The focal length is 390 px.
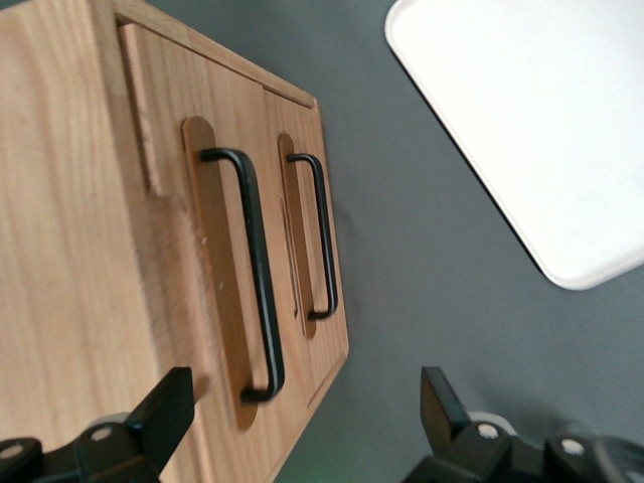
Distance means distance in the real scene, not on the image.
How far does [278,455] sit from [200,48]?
313mm

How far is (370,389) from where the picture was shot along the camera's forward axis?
1.816 feet

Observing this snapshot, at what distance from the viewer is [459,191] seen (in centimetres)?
46.8

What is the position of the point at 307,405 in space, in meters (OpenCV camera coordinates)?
(-0.019, 0.163, 0.386)

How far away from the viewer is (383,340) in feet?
1.752

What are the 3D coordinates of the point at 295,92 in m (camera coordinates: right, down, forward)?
(-0.035, -0.167, 0.432)

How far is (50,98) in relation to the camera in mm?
201

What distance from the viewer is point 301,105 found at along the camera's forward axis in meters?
0.451

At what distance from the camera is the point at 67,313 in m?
0.223

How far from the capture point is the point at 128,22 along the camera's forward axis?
20.6cm

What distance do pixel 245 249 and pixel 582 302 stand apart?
15.64 inches

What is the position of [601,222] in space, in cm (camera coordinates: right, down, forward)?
(30.4, -2.1, 42.5)

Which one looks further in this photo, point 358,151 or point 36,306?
point 358,151

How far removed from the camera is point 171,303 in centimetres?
22.0

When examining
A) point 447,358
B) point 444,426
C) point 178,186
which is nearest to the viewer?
point 444,426

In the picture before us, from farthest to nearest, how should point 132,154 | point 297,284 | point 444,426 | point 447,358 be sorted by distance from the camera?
point 447,358 → point 297,284 → point 132,154 → point 444,426

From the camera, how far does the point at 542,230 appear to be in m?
0.444

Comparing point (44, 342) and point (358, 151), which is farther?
point (358, 151)

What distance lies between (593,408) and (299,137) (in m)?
0.473

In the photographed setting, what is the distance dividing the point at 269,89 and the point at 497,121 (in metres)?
0.259

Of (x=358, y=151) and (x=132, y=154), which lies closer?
(x=132, y=154)

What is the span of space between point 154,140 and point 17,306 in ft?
0.453

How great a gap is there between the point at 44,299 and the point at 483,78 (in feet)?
1.502
